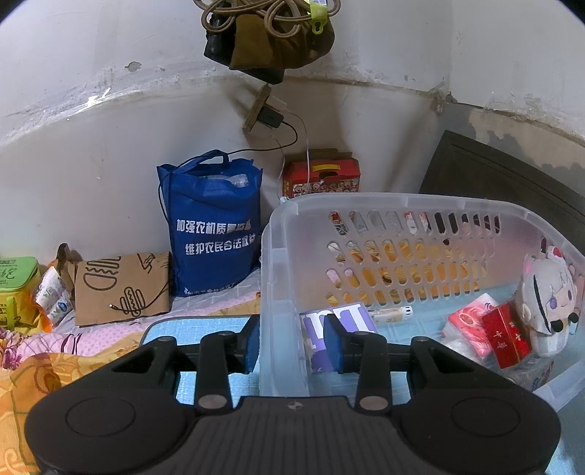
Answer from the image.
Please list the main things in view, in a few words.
Black gripper, white basket, blue bag, cardboard box, plush toy, packages
How far into the scene is the red tissue pack at (472,325), counting from the camera? Give it in m.
0.21 metres
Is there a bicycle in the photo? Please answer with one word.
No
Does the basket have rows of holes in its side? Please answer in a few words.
Yes, it does.
how far the red tissue pack at (472,325) from the surface at (153,291)
Give it in m.
0.73 metres
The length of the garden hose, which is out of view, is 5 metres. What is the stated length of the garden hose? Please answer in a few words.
5 metres
Order the surface at (370,213) and the surface at (413,182) by distance to the camera: which is closest?
The surface at (370,213)
